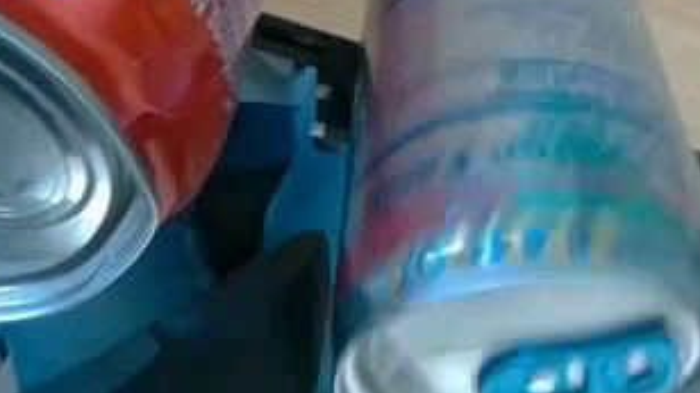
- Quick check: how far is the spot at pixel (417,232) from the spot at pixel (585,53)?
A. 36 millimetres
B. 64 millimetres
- A
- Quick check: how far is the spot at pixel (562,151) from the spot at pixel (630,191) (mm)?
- 10 millimetres
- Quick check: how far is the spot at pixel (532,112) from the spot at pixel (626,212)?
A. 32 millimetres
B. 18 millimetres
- B
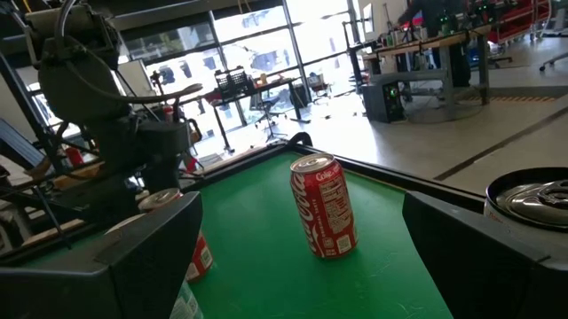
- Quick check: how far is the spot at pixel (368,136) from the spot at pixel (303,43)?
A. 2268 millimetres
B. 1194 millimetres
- A
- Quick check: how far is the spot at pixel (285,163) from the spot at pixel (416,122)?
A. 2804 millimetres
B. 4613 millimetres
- A
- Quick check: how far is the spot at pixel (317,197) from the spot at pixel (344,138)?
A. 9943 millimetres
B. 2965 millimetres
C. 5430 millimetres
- B
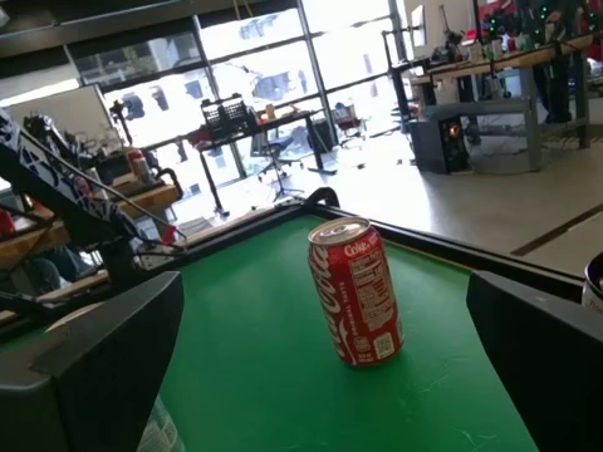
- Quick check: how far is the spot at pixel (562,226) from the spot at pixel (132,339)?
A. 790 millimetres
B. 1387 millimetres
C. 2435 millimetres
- C
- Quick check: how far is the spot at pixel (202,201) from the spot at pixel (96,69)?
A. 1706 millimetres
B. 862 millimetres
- A
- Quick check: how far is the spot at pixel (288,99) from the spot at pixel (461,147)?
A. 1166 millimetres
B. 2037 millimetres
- B
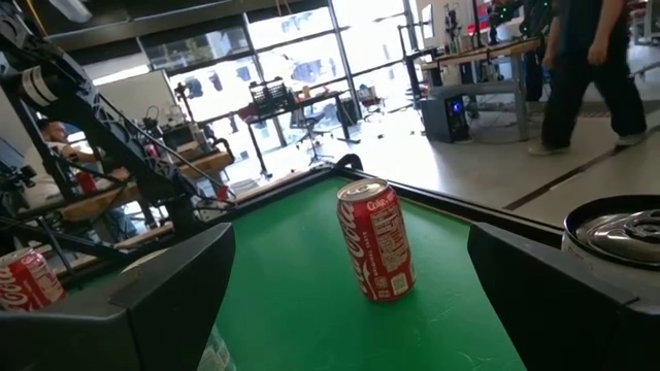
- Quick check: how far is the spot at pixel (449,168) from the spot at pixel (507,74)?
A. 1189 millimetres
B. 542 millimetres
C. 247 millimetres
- A
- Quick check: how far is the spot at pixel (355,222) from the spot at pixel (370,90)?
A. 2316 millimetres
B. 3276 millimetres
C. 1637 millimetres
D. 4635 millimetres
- D
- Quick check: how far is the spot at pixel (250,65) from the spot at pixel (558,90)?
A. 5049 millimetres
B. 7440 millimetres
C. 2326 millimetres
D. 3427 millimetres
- D
